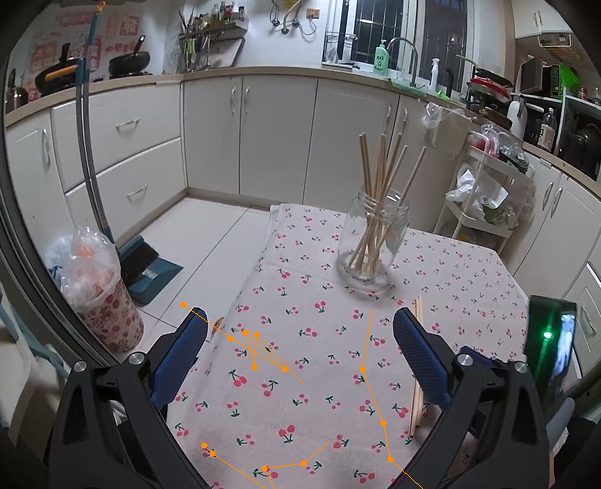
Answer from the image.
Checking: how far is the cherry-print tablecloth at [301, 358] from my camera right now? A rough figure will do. 0.21 m
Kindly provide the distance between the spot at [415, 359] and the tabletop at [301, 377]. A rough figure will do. 0.14 m
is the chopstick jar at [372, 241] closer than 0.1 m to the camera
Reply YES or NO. NO
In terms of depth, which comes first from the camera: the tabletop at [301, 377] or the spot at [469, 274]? the tabletop at [301, 377]
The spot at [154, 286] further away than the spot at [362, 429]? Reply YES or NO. YES
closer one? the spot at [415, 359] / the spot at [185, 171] the spot at [415, 359]
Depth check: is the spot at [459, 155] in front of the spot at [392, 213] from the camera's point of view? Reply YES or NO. NO
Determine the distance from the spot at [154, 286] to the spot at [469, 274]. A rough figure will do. 0.93 m
